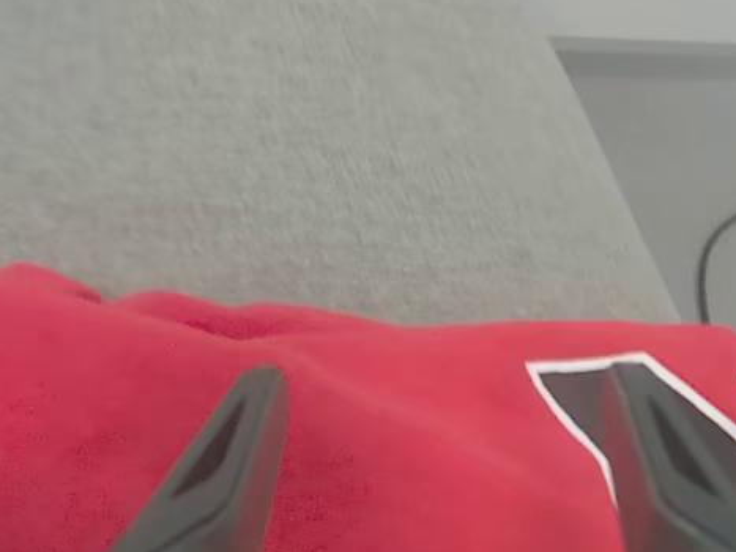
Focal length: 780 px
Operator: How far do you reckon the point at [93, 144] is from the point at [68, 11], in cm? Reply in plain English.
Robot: The actual distance between the point at [93, 144] and the point at [68, 11] is close to 5.7 cm.
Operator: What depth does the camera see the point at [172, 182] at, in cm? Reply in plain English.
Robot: In this image, the depth of the point at [172, 182] is roughly 21.9 cm.
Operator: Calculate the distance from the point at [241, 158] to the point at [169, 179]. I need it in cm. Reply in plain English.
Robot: Measured point to point, the point at [241, 158] and the point at [169, 179] are 2.1 cm apart.
